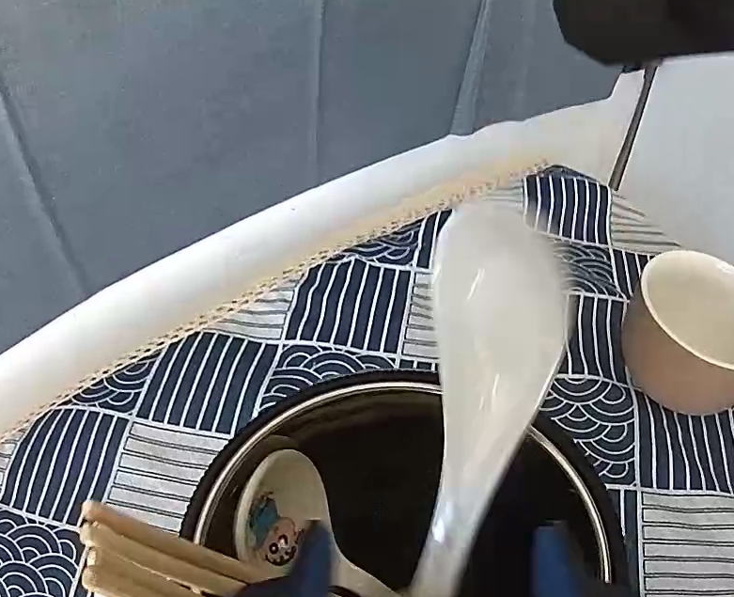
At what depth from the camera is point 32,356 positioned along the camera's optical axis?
1.201ft

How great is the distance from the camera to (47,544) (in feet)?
0.893

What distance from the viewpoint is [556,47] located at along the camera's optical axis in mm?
514

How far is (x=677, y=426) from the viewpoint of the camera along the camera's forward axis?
32.0cm

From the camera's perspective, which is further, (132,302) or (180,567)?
(132,302)

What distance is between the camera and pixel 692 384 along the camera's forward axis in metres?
0.293

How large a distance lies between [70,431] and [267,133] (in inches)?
9.38

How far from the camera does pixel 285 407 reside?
5.82 inches

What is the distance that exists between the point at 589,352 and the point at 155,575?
32.6 cm

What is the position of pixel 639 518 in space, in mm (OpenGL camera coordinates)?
(152, -120, -280)

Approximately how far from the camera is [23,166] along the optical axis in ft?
0.970

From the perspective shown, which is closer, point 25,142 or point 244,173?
point 25,142

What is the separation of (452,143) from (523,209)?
4.41 inches

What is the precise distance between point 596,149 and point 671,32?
0.651m

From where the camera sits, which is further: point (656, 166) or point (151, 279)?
point (656, 166)

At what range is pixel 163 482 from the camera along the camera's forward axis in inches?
11.84

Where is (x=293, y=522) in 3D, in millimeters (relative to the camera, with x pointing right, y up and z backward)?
(-22, -63, -157)

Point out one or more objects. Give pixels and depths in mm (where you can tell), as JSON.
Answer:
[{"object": "beige cup", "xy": [705, 343]}, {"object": "black round holder", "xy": [588, 504], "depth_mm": 127}, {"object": "white spoon", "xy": [489, 364]}, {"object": "cartoon-printed spoon", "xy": [283, 514], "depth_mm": 153}]
